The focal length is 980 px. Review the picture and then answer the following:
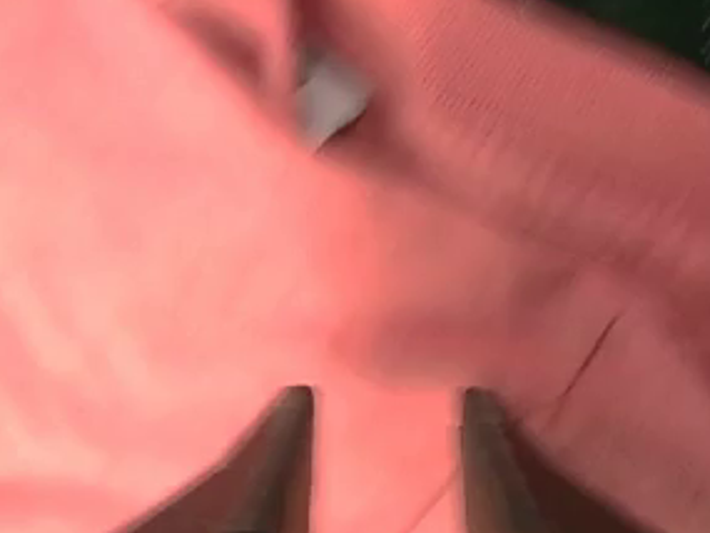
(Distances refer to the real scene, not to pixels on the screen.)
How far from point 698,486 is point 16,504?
0.143 meters

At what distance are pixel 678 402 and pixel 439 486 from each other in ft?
0.152

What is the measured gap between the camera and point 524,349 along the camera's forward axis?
0.484ft

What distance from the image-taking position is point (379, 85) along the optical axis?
151mm

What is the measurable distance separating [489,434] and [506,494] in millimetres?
22

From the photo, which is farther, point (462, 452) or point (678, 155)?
point (462, 452)

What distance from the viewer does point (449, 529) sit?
167mm

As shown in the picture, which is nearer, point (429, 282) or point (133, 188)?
point (429, 282)

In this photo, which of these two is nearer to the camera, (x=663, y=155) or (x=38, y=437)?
(x=663, y=155)

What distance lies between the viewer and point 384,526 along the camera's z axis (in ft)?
0.563

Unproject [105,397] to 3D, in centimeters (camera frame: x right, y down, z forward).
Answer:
(-4.8, 2.5, 18.9)

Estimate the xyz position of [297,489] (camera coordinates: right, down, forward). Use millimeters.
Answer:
(-8, 30, 130)

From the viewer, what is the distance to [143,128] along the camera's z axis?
16.9 cm

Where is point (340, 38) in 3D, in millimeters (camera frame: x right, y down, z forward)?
(-2, -36, 153)

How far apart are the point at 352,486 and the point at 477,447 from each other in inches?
1.86

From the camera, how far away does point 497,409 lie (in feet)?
0.429

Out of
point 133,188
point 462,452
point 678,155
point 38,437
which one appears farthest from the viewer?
point 38,437

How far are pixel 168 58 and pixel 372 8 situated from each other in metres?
0.037

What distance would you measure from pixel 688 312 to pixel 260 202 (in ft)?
0.227

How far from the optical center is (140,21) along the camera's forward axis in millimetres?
165

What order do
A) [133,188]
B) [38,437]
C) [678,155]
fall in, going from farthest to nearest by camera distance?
[38,437]
[133,188]
[678,155]

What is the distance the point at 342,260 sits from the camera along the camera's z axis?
156mm

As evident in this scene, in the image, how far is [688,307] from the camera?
135mm
